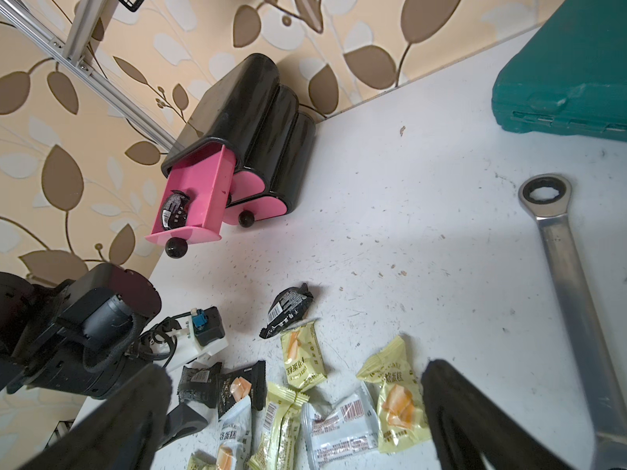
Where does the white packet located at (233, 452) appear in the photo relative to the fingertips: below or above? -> below
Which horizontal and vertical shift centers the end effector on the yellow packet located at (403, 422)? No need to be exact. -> 9 centimeters right, 13 centimeters down
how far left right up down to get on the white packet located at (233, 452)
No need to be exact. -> 6 centimeters left, 23 centimeters down
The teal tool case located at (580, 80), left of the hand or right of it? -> right
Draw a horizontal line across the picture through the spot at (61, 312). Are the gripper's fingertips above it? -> no
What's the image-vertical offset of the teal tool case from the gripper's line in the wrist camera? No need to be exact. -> 9 centimeters up
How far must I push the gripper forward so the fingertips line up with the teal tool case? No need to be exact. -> 19 centimeters
